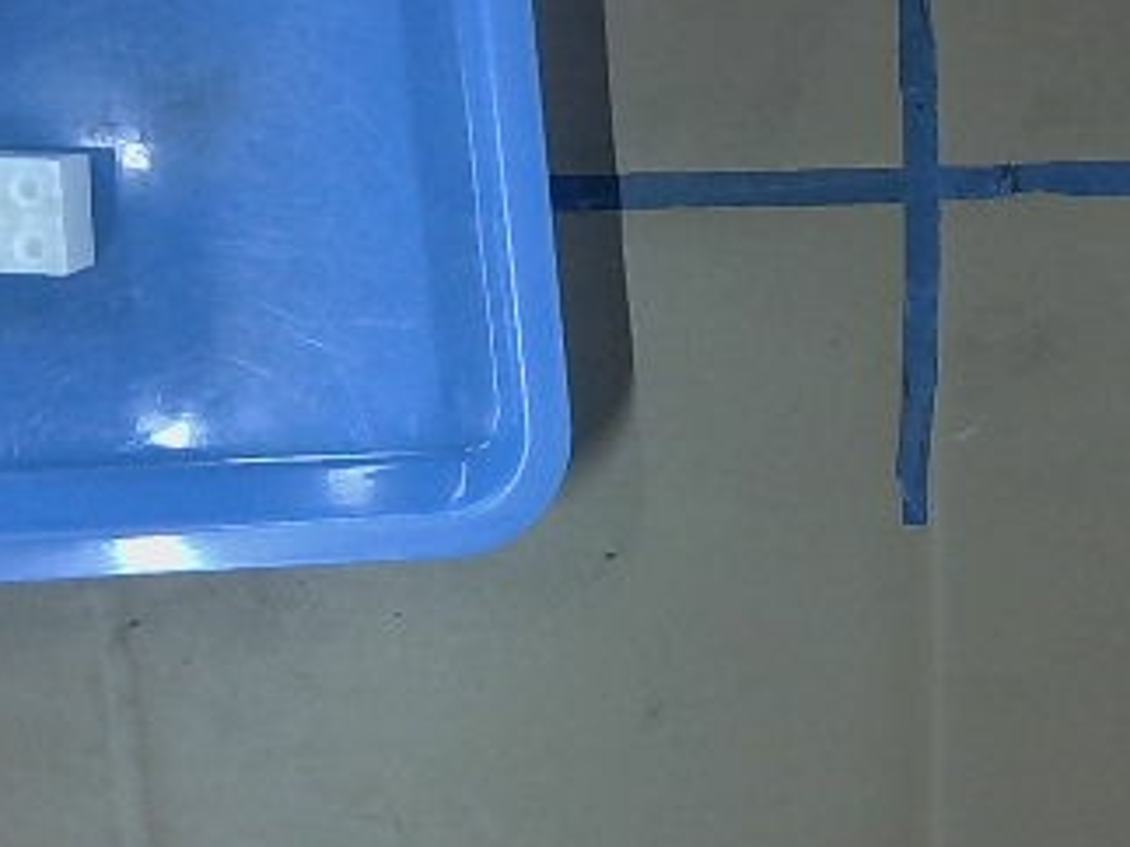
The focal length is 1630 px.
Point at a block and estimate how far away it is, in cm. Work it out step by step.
Pixel: (15, 208)
Endpoints: (17, 155), (17, 271)
Size in the image = 271 - 155 = 116 px
True size ~ 3.2 cm
Distance = focal length * true size / size in the image = 1630 * 3.2 / 116 = 45.0 cm
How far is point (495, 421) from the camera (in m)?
0.48
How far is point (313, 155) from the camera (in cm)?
46.3
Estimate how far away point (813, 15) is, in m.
0.45
